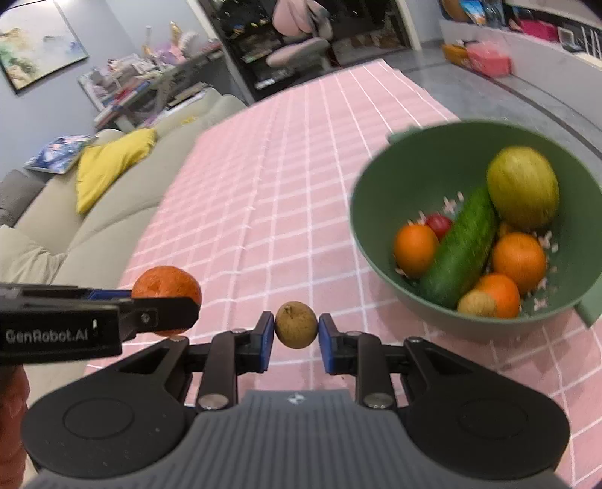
What's the range from the camera to the spot at pixel [302, 296] (meters)? Tell me briefly.
The spot at pixel [302, 296] has a depth from the camera of 0.26 metres.
What's the range from the camera to the spot at pixel [109, 72] (meters)? Tell me briefly.
The spot at pixel [109, 72] has a depth from the camera of 1.40 metres.
What's the range from the camera to the spot at pixel [391, 218] (meters)? Tell me briefly.
The spot at pixel [391, 218] has a depth from the camera of 0.23 metres.
What's the range from the camera to the spot at pixel [291, 337] (meters)? Tell me briefly.
The spot at pixel [291, 337] has a depth from the camera of 0.13 metres.
